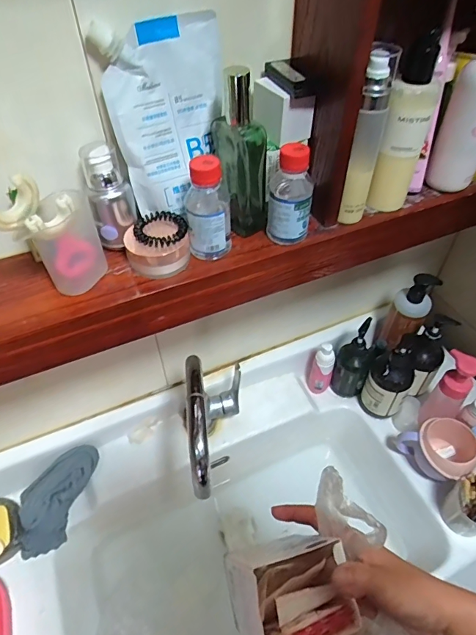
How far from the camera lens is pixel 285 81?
0.394m

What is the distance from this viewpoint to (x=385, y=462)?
2.491 ft

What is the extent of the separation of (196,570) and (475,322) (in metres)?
0.811

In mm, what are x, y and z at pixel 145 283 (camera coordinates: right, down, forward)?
(-92, -34, 420)

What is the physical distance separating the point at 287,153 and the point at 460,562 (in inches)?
25.27

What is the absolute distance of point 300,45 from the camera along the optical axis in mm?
411

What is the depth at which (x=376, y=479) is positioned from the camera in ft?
2.595

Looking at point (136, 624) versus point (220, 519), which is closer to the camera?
point (136, 624)

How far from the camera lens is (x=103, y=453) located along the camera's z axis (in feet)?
2.404

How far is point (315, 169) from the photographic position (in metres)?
0.456

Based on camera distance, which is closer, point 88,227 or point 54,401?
point 88,227

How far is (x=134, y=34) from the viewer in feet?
1.175

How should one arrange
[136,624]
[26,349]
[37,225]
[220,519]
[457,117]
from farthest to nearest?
[220,519] → [136,624] → [457,117] → [26,349] → [37,225]

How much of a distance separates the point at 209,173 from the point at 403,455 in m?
0.602

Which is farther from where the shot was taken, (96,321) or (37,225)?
(96,321)

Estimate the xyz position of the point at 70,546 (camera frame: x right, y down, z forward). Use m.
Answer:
(-0.267, 0.364, 0.670)

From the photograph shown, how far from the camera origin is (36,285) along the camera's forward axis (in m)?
0.422

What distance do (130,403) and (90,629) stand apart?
1.065ft

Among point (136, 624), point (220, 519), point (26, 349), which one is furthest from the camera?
point (220, 519)

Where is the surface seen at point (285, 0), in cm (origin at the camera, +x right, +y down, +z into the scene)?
(4.5, -30.0, 39.6)

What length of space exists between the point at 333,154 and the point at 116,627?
702mm

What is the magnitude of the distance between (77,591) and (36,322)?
1.571 feet

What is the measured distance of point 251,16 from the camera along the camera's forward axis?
39.4 cm
